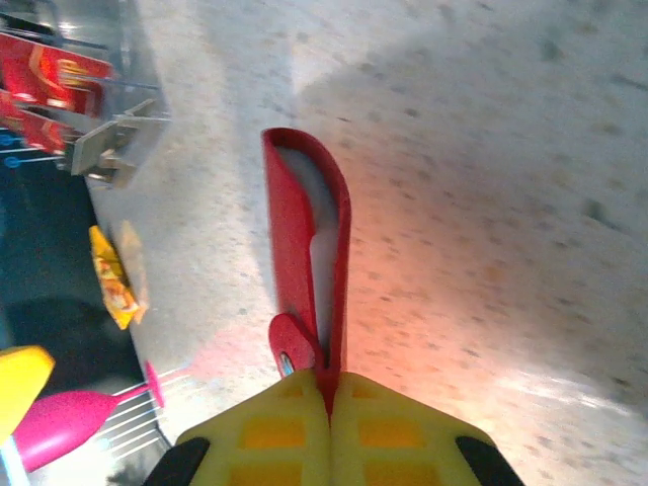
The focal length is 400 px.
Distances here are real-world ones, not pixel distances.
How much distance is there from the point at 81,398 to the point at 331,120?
1.916ft

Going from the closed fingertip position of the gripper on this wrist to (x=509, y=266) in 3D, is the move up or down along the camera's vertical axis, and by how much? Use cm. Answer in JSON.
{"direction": "up", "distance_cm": 3.0}

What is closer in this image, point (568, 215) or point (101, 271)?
point (568, 215)

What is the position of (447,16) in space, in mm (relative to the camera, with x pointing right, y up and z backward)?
(27, 51, -88)

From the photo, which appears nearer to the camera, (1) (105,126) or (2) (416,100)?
(2) (416,100)

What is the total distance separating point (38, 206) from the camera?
660 mm

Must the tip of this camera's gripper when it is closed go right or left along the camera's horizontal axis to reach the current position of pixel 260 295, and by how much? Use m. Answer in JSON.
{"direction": "left", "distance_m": 0.035}

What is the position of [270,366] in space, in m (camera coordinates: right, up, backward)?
(-0.030, -0.065, -0.218)

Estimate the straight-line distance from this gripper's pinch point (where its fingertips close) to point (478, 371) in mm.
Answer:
42

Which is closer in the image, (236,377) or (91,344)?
(236,377)

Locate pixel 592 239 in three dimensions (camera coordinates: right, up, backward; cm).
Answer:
(5.2, 0.1, -7.6)

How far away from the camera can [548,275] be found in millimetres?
84

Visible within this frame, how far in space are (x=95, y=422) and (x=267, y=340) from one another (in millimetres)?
474

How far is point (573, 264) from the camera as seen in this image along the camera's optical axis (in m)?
0.080

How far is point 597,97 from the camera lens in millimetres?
69

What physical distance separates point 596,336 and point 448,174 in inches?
1.87

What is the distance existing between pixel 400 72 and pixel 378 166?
26 millimetres

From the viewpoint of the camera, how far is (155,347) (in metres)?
0.510

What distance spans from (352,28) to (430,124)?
3.8cm

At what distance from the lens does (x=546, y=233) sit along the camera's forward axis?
0.082 m

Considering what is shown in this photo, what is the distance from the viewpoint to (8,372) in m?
0.229

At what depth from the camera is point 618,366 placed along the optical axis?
0.078 metres

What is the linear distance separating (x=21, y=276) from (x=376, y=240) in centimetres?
73.0

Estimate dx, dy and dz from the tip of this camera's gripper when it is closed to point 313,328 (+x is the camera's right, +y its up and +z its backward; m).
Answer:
(-0.004, 0.014, -0.005)

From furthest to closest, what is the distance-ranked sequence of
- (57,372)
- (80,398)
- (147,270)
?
(57,372) > (80,398) > (147,270)

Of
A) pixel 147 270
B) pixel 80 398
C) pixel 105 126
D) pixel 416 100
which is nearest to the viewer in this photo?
pixel 416 100

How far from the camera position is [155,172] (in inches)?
12.04
